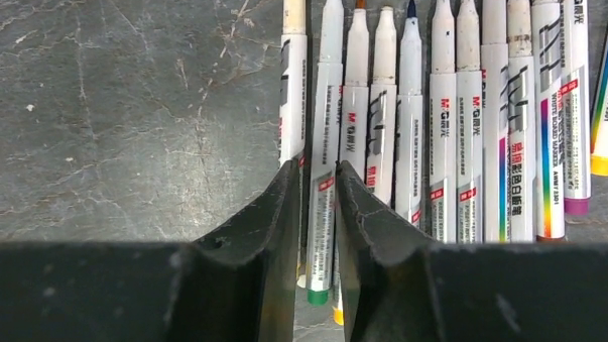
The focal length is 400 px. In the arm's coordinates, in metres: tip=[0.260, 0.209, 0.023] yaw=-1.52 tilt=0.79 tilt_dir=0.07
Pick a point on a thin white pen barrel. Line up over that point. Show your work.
Thin white pen barrel: pixel (545, 14)
Spot straight below the gripper: (318, 170)
Gap right in the image ≈ 0.086 m
Gap up in the image ≈ 0.060 m
Image right, in the arm's axes = (cos(yaw), sin(yaw)) = (cos(-1.52), sin(-1.52)) = (0.051, -0.999)
Image up, in the arm's axes = (-sin(yaw), cos(yaw)) = (0.999, 0.051)
Move = gap right · image right + gap up · image up = 0.086 · (0.051, -0.999) + 0.060 · (0.999, 0.051) = (0.064, -0.083) m
Goal = tip + move = (0.260, 0.209) + (0.064, -0.083) = (0.324, 0.126) m
Length of the move = √(0.064² + (-0.083)²) = 0.105 m
Lined up before the move (within 0.02 m)? 0.105 ≥ 0.02, so no
